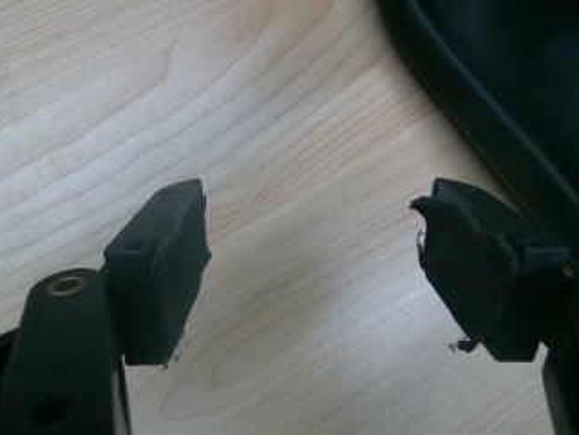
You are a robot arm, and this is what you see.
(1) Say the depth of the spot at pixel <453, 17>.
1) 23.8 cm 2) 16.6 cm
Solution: 2
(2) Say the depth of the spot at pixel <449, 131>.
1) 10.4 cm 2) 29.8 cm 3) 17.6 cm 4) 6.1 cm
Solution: 3
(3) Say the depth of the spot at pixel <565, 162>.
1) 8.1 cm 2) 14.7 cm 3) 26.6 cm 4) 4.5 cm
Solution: 2
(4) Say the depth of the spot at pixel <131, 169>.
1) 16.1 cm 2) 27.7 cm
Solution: 1
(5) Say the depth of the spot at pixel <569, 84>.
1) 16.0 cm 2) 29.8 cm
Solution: 1
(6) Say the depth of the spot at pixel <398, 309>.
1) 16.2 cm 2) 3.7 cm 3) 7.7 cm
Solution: 1
